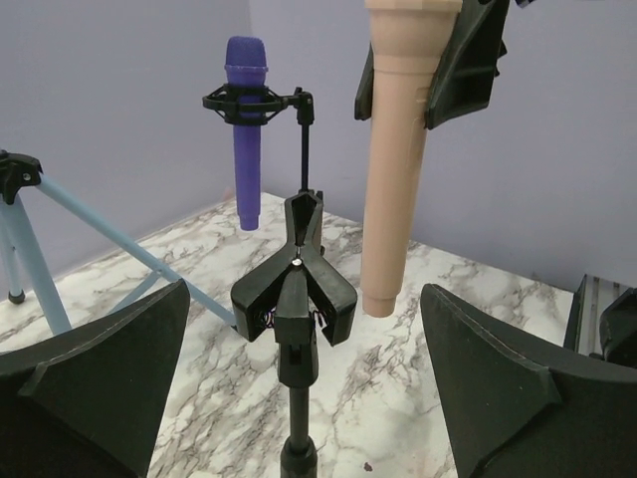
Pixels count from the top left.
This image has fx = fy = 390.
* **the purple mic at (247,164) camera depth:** 0.48 m
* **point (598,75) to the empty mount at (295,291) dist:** 0.62 m
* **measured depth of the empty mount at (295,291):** 0.16 m
